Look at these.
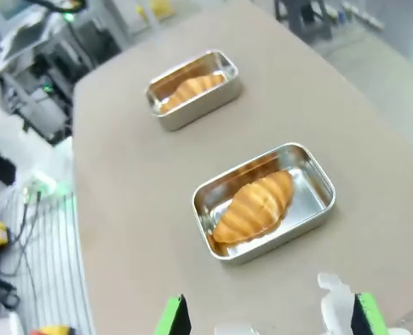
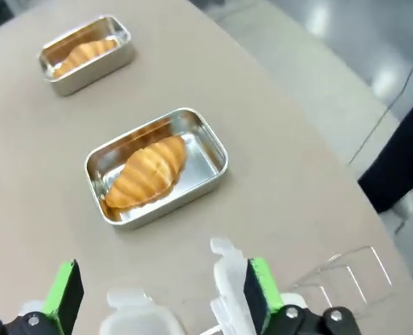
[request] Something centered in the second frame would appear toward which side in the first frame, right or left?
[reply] right
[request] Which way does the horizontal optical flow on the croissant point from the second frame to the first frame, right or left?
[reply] right
